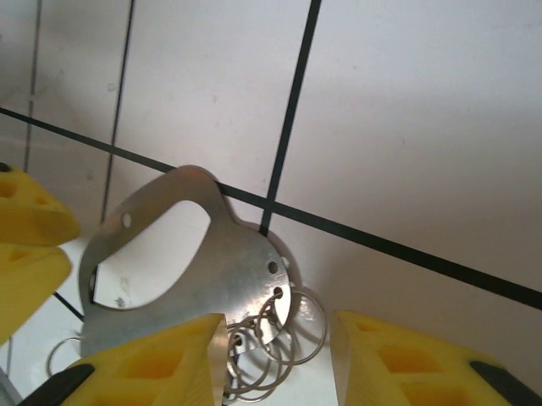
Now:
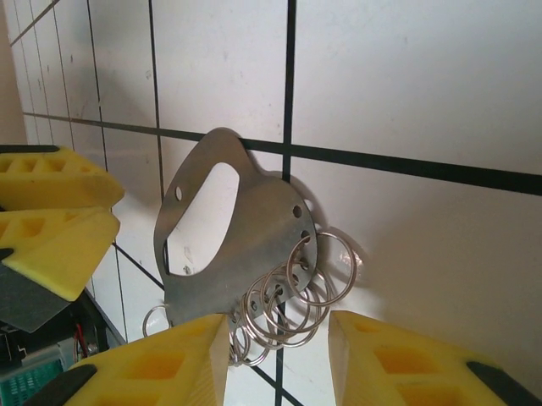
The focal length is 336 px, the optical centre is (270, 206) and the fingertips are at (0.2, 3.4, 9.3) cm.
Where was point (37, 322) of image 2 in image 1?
out of view
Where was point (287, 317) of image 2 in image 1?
[241, 369]
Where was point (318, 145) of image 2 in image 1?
[304, 209]
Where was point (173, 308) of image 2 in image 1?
[92, 342]
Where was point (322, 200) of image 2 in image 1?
[299, 260]
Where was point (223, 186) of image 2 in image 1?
[186, 224]
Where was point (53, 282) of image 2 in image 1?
out of view
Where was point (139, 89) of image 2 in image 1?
[94, 99]
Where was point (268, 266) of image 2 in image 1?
[231, 315]
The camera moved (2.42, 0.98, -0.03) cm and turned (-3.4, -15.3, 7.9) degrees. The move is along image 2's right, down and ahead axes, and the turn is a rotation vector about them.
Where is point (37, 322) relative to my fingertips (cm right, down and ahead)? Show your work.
Match in image 1: out of view, so can't triangulate
Estimated depth: about 14.7 cm
Right of the camera: about -10.3 cm
Down from the camera: about 5.2 cm
From the fingertips = (right, down, depth) - fingertips = (-10.3, 5.2, 14.7) - (0.2, 3.4, 9.3) = (-10.5, 1.8, 5.4) cm
Would the fingertips close on that exact spot? no
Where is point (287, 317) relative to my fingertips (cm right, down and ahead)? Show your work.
Match in image 1: (241, 369)
Lens distortion: small
Without the rotation = (241, 369) rotated by (3.4, 15.3, -7.9) degrees = (352, 344)
Shift in x = 352 - 287 = 65 px
Pixels from centre = 352 - 270 = 82 px
Depth = (focal length * move right - pixels from centre * move ahead) / shift = (336 * 2.42 - 82 * (-0.03)) / 65 = (813.12 - (-2.46)) / 65 = 815.58 / 65 = 12.5 cm
Right of the camera = (x - centre x) * depth / focal length = (287 - 270) * 12.5 / 336 = 0.6 cm
Down from the camera = (y - centre y) * depth / focal length = (317 - 206) * 12.5 / 336 = 4.1 cm
From the fingertips = (right, down, depth) - fingertips = (0.6, 4.1, 12.5) - (0.2, 3.4, 9.3) = (0.4, 0.7, 3.2) cm
Would the fingertips close on that exact spot? no
